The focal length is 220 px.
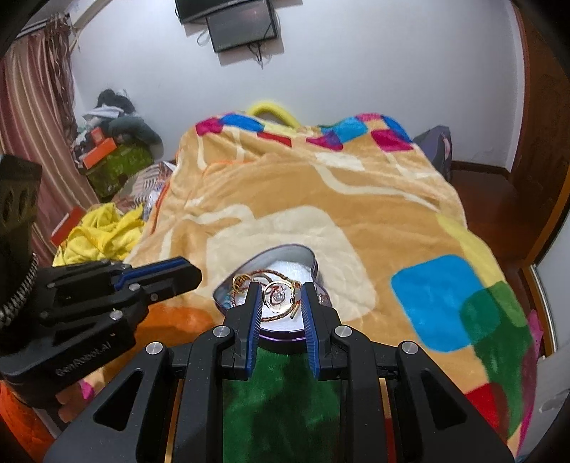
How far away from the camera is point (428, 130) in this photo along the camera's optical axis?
1.051m

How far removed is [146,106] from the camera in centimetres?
128.9

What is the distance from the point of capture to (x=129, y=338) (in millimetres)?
75

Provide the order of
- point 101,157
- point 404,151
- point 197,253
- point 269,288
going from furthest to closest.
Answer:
point 101,157 → point 404,151 → point 197,253 → point 269,288

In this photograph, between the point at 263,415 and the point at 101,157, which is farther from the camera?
the point at 101,157

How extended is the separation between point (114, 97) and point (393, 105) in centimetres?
209.4

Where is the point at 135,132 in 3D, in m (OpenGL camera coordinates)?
(-1.083, 0.789, -1.293)

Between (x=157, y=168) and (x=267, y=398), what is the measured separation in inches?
45.60

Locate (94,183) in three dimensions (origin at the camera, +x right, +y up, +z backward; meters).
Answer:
(-1.489, 0.427, -1.289)

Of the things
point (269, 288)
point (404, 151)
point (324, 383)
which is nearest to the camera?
point (324, 383)

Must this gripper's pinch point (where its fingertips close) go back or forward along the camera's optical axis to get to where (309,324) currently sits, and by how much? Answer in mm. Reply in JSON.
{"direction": "back", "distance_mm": 44}

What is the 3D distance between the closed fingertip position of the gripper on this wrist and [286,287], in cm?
6.0

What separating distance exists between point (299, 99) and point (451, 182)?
3.952 ft

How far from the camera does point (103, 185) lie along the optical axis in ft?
4.300

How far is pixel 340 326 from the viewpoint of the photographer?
0.255ft

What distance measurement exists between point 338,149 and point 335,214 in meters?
0.429

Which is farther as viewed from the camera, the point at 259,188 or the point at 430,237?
the point at 259,188

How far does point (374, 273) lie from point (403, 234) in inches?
2.48

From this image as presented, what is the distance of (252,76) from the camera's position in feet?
3.666

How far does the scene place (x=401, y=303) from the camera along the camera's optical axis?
0.167m

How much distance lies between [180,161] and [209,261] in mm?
505

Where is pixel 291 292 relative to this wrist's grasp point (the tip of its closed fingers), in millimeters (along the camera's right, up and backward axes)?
(11, -12, -55)

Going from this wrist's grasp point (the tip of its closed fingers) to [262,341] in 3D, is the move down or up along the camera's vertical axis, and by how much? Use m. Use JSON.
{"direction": "down", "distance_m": 0.046}

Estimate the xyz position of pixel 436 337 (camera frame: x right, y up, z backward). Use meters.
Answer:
(0.130, -0.083, -0.131)

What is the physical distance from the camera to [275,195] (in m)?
0.307

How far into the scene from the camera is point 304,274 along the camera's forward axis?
0.663 ft

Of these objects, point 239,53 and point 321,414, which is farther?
point 239,53
